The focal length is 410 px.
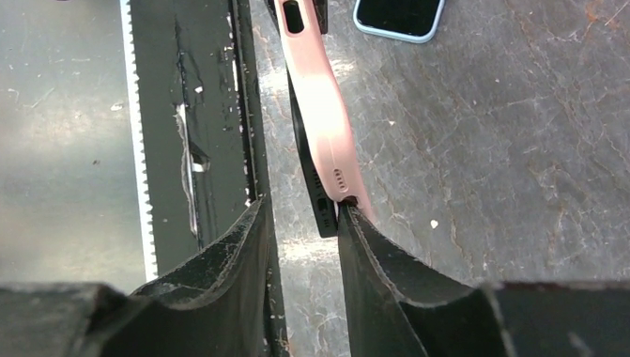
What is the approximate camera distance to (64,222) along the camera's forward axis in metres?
0.456

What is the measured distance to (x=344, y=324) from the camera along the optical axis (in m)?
0.387

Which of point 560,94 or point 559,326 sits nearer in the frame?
point 559,326

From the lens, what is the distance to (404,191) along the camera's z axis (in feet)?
1.215

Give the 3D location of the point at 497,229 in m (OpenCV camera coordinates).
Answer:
(0.157, 0.044, 0.353)

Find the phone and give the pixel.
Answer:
[315,184]

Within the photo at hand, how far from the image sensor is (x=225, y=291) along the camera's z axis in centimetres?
7.3

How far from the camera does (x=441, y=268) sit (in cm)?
36.5

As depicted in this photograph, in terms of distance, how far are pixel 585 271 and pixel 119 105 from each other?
1.557 feet

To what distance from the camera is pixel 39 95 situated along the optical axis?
0.460 m

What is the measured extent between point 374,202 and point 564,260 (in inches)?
6.48

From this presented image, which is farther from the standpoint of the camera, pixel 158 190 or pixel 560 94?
pixel 158 190

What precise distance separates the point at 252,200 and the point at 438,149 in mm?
185

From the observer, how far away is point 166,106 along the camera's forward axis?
1.383 feet

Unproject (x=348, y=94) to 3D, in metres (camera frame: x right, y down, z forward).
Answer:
(0.032, -0.079, 0.380)

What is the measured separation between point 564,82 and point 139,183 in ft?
1.372

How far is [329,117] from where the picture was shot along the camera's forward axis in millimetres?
109
